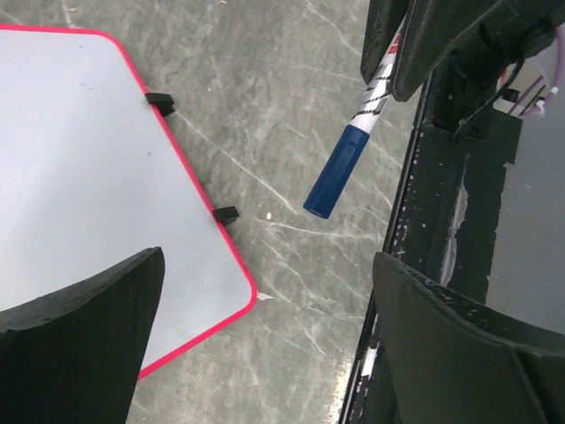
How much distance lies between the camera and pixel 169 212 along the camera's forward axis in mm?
371

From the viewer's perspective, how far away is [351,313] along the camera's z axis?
1.349ft

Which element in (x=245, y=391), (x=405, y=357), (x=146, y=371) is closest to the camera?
(x=405, y=357)

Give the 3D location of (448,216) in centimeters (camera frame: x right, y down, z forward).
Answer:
(19.4, 0.6, 44.5)

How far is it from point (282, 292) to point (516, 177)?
1.052 feet

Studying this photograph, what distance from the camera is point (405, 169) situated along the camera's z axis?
462 millimetres

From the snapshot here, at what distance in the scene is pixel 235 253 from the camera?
0.389 m

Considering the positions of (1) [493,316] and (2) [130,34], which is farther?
(2) [130,34]

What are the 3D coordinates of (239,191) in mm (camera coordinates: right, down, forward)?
(-48, -23, 434)

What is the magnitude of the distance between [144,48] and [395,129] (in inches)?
12.78

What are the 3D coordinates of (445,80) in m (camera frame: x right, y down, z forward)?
(0.206, -0.165, 0.479)

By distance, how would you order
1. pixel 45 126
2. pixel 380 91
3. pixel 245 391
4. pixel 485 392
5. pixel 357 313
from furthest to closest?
pixel 357 313 → pixel 245 391 → pixel 45 126 → pixel 380 91 → pixel 485 392

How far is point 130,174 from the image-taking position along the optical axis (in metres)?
0.365

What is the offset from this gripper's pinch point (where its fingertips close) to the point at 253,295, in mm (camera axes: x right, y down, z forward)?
(-23, 65, 230)

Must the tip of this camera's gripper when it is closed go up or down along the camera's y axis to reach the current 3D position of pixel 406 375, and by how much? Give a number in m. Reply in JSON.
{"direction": "down", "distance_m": 0.028}

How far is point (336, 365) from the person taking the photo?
0.396 metres

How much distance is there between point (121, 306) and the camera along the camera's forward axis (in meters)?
0.109

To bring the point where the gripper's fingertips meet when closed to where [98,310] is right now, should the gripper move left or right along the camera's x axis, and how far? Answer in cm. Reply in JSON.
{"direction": "left", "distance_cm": 4.1}

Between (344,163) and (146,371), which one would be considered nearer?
(344,163)

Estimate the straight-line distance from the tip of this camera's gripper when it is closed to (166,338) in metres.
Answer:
0.206

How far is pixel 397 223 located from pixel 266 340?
0.198 meters

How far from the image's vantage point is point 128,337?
115 mm

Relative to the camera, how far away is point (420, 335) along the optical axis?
9.6cm

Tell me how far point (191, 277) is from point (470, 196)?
1.095 ft

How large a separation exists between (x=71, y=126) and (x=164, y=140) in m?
0.089

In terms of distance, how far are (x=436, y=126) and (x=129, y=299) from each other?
44.9 centimetres
